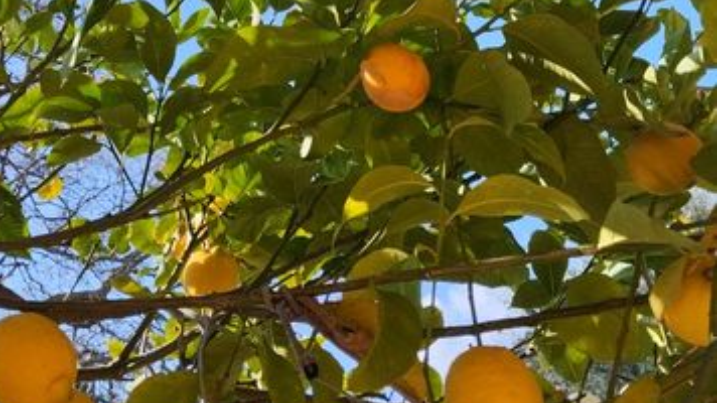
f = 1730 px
Guess how far the green leaf at [518, 200] is from the lens.
112 centimeters
What is the distance between the camera and the ripe lemon at [494, 401]?
120 centimeters
